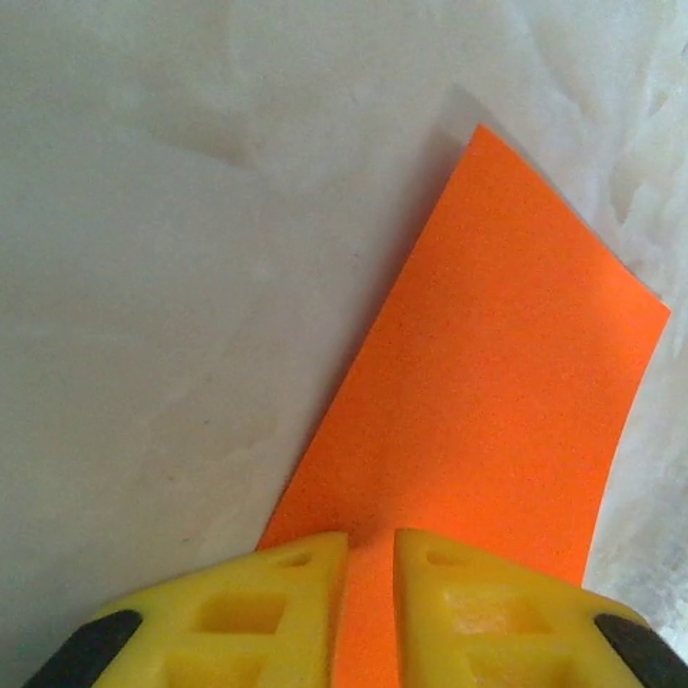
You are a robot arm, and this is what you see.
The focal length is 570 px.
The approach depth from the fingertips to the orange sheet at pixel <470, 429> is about 16mm.
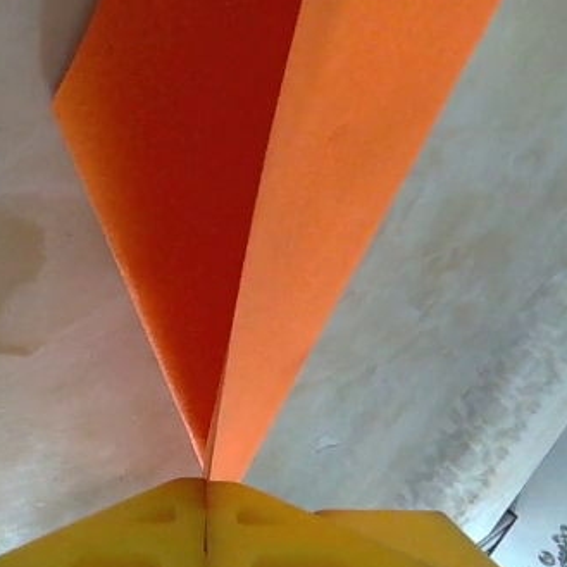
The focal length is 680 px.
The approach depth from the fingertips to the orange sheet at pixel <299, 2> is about 25mm.
